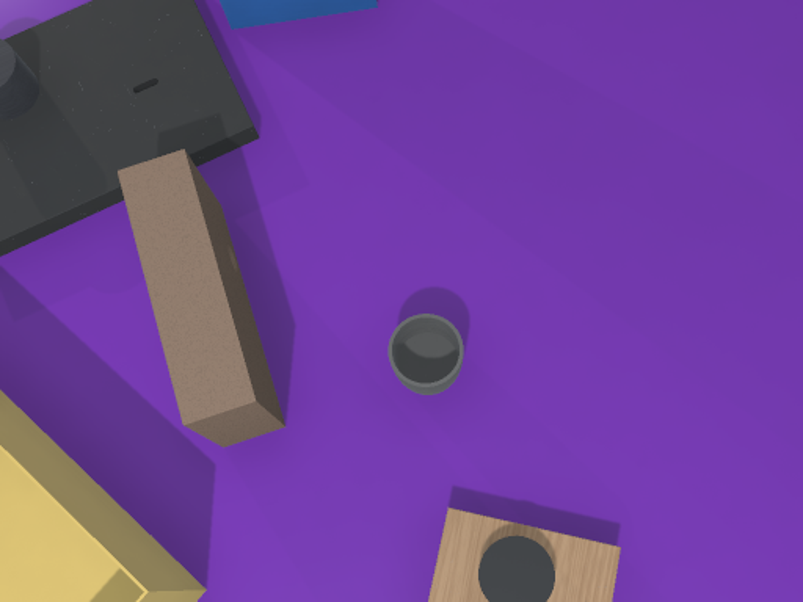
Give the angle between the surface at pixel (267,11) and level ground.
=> approx. 90 degrees
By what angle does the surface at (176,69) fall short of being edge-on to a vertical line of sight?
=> approx. 90 degrees
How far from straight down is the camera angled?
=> approx. 17 degrees
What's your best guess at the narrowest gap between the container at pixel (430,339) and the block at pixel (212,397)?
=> approx. 8.1 centimeters
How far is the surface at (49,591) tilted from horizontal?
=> approx. 0 degrees
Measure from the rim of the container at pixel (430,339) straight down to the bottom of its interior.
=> approx. 3.3 centimeters
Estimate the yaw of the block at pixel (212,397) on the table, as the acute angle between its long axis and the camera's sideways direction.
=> approx. 72 degrees
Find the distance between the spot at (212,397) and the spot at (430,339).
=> approx. 16.3 centimeters
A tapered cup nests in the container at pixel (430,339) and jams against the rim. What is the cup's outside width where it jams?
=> approx. 4.4 centimeters
